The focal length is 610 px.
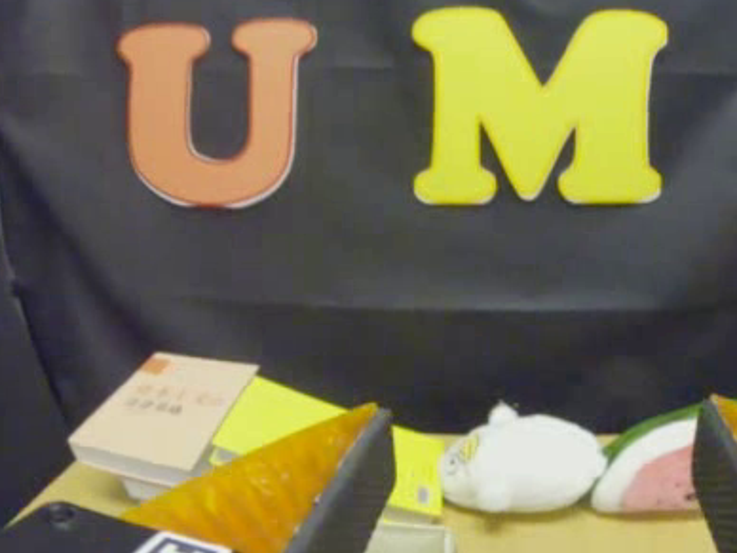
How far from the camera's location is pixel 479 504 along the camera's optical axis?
59.8 centimetres

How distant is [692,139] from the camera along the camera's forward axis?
0.63 m

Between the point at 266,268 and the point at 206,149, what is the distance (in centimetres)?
19.7

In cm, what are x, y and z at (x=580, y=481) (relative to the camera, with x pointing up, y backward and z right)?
(-25.0, -57.2, 19.7)

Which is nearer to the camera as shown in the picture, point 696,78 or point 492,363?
point 696,78

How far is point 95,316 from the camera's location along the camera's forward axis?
94.0 centimetres

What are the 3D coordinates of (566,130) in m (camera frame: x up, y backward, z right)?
(0.194, -0.665, 0.228)

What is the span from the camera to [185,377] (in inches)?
29.66

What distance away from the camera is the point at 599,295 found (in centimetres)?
73.2

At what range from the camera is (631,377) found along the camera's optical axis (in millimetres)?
769

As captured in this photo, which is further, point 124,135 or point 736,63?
point 124,135

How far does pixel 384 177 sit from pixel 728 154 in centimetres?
42.5

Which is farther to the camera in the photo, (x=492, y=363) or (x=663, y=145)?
(x=492, y=363)

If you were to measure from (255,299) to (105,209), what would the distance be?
0.909ft

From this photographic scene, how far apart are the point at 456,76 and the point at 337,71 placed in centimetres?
14.9

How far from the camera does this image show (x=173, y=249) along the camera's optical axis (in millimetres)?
849

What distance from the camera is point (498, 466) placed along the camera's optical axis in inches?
23.61

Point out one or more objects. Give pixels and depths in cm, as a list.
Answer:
- book (166,419): 66.4 cm
- white plush toy (523,462): 59.5 cm
- watermelon-slice plush (656,468): 52.9 cm
- yellow sheet (270,411): 71.5 cm
